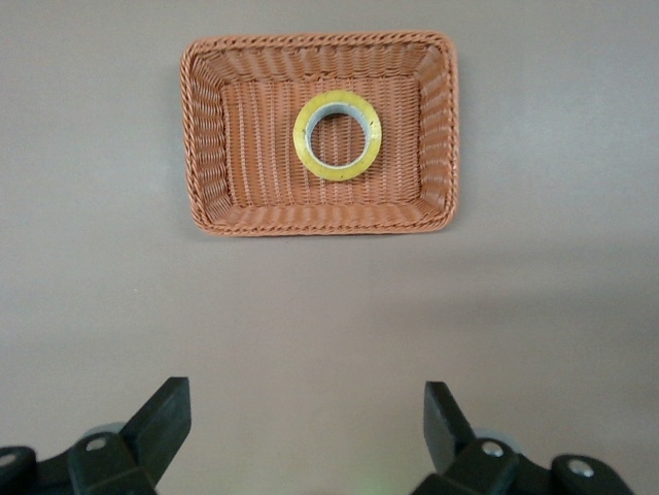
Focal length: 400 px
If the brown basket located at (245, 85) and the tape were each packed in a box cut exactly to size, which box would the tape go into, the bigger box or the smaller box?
The smaller box
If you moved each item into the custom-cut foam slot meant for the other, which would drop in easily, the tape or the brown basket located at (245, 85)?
The tape
